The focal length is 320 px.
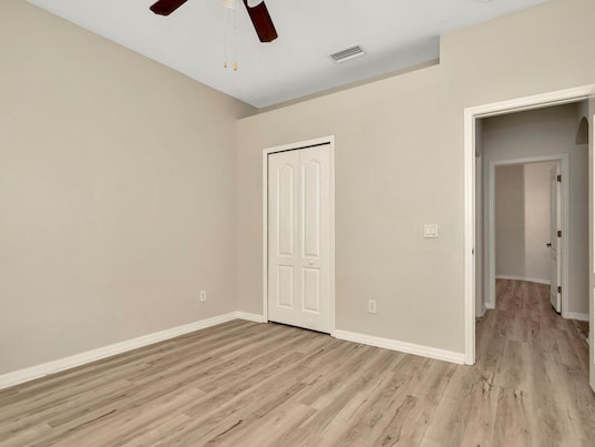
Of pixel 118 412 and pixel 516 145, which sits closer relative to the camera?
pixel 118 412

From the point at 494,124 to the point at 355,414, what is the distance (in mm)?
4842

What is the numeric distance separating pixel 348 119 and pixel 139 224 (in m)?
2.52

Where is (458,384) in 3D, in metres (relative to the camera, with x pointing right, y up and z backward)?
(1.24, -1.24, -2.46)

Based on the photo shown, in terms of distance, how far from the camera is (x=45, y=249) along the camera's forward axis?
9.06 ft

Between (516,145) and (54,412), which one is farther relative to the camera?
(516,145)

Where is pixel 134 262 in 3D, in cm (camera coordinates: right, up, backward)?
(-169, -40, -338)

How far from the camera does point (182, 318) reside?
3803mm

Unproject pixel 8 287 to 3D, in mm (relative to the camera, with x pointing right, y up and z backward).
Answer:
(-2255, -502, -2548)

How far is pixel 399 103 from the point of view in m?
3.24

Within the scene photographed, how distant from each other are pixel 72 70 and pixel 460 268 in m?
3.92

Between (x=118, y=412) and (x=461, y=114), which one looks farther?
(x=461, y=114)

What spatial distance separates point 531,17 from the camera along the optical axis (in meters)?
2.62

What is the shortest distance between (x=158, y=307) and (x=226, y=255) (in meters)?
1.11

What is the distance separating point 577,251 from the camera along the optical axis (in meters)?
4.27

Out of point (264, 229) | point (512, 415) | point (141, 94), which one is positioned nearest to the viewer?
point (512, 415)

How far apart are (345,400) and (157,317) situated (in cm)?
229

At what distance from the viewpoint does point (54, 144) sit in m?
2.83

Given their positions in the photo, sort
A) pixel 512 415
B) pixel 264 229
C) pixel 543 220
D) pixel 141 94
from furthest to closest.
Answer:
pixel 543 220 → pixel 264 229 → pixel 141 94 → pixel 512 415

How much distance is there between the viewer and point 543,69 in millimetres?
2576

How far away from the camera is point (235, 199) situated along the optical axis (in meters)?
4.55

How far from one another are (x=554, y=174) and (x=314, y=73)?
3830mm

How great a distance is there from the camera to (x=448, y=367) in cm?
277
